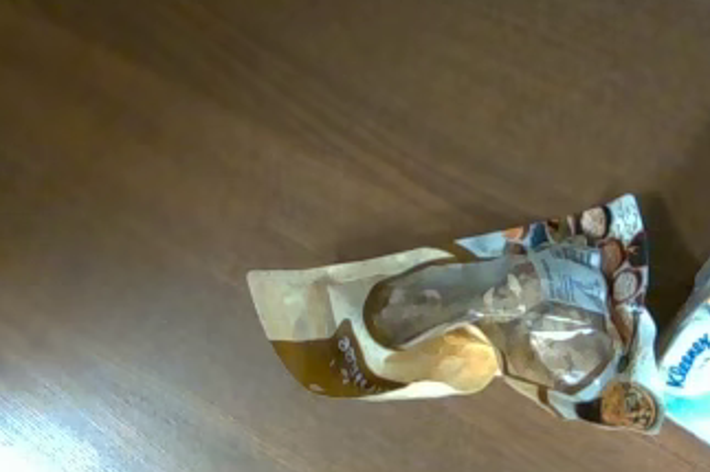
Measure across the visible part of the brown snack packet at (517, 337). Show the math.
Actual size: about 18.0 cm
Opposite edges: (302, 381), (647, 312)
Size in the image = sqrt((647 - 302)^2 + (381 - 312)^2) = 352 px
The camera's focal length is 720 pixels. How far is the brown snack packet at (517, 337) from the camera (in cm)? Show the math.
Depth = focal length * actual size / size in the image = 720 * 18.0 / 352 = 36.8 cm
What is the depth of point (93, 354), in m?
0.473
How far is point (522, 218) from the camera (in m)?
0.418
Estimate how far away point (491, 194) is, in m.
0.425
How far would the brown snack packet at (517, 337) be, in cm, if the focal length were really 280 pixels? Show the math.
Depth = focal length * actual size / size in the image = 280 * 18.0 / 352 = 14.3 cm
